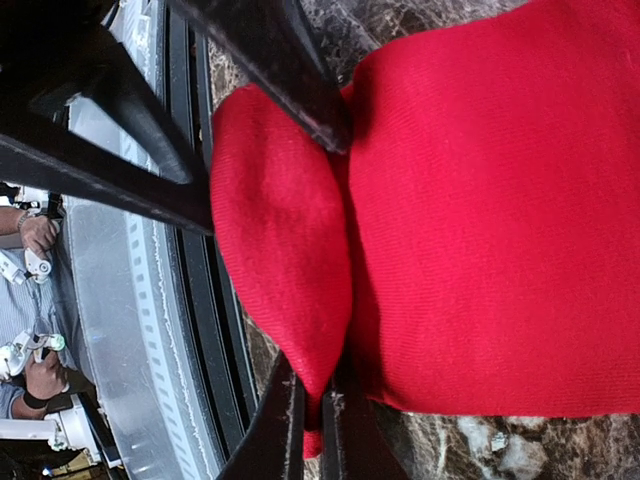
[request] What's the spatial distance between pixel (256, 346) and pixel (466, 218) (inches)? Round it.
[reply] about 4 inches
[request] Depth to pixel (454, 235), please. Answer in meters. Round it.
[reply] about 0.06 meters
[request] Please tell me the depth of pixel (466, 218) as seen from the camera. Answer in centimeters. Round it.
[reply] about 6 centimeters
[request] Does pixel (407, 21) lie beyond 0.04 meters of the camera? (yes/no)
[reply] yes
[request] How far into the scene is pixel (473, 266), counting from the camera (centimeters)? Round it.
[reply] about 6 centimeters
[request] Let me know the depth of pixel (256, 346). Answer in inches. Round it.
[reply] about 5 inches
